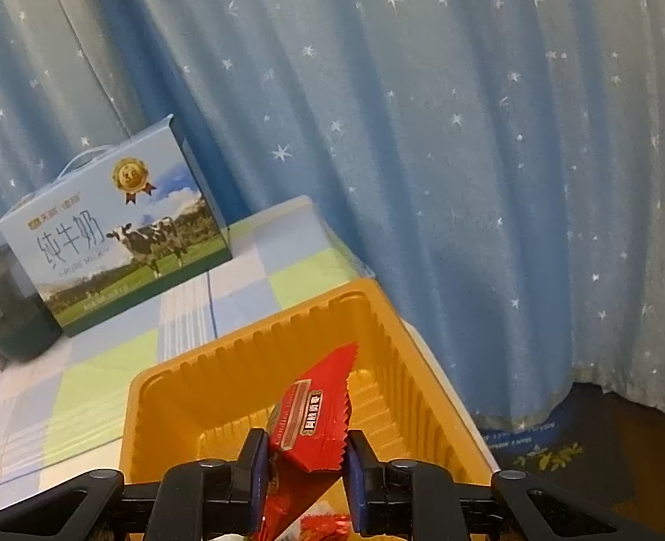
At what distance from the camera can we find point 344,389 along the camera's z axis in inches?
5.56

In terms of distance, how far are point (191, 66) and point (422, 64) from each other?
0.352 m

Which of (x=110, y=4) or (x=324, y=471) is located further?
(x=110, y=4)

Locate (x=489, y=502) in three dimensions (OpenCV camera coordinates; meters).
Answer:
(0.030, 0.042, 0.082)

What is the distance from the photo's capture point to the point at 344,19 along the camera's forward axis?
69.1cm

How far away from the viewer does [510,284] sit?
898 mm

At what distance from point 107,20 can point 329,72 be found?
0.367m

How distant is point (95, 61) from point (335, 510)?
71.6cm

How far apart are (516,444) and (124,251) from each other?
3.245ft

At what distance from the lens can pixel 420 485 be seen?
85 millimetres

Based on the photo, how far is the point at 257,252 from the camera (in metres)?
0.664

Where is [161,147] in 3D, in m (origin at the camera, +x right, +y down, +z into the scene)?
(-0.214, -0.160, 0.590)

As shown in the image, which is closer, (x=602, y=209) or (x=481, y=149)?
(x=481, y=149)

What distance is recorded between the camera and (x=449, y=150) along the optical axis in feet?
2.569

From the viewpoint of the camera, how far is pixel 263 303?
54.1cm

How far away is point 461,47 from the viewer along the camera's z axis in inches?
27.41

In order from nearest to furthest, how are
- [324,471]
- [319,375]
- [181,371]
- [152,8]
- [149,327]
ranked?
1. [324,471]
2. [319,375]
3. [181,371]
4. [149,327]
5. [152,8]

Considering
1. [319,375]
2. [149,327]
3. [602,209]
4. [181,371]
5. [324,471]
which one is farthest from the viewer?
[602,209]

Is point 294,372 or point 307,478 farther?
point 294,372

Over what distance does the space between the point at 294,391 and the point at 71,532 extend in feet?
0.300

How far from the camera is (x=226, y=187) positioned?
82.1cm

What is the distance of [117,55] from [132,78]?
0.159 feet

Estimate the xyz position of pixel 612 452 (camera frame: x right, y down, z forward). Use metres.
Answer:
(0.684, 0.417, 0.999)
